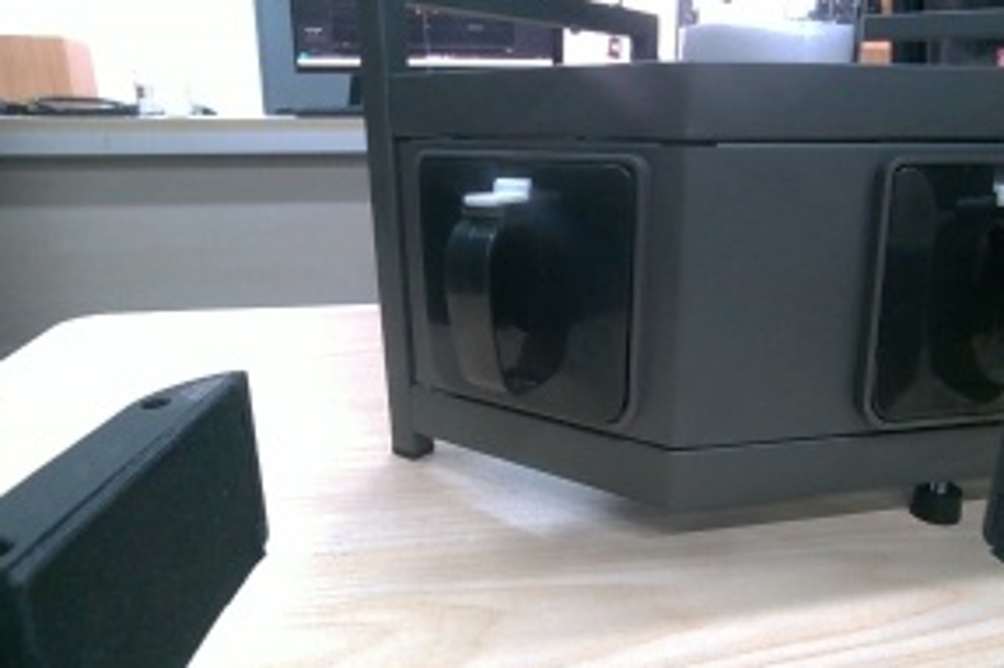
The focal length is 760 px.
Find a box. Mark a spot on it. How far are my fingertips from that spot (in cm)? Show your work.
Where the fingertips would meet: pixel (614, 397), depth ~ 11.4 cm
Box: pixel (788, 278), depth ~ 16.9 cm
Ahead = object depth - fingertip depth = 16.9 - 11.4 = 5.5 cm
Right of the fingertips ~ 4.4 cm
Down from the fingertips ~ -2.3 cm
Distance = sqrt(ahead**2 + right**2 + down**2) = sqrt(5.5**2 + 4.4**2 + (-2.3)**2) = 7.4 cm
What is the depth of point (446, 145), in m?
0.19
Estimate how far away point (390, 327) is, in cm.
21.5
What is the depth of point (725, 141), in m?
0.16
